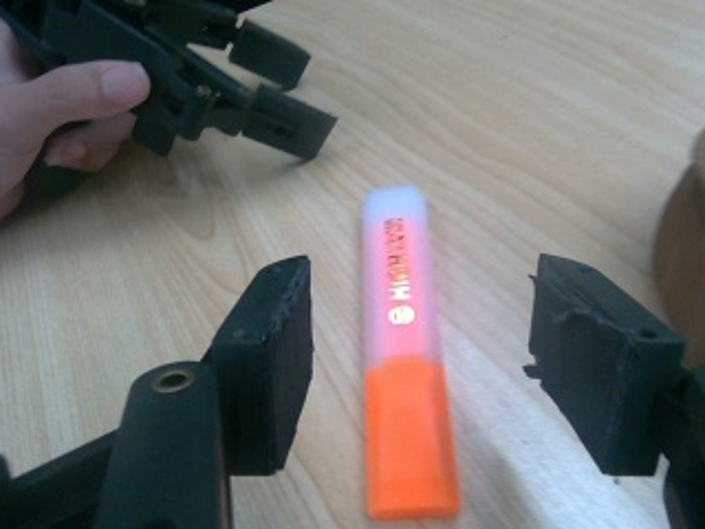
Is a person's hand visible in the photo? Yes, part of a hand is visible at the upper left.
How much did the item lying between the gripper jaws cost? Can't tell from the photo.
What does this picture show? A pink and orange highlighter lies on a wood-grain surface between two black gripper jaws, while a hand holds another black gripper at the upper left.
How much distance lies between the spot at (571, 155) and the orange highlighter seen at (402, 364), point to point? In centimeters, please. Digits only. 13.1
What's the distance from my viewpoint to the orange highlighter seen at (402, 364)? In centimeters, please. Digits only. 14.2
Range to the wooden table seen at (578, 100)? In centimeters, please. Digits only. 23.2
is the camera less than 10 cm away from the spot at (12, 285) No.
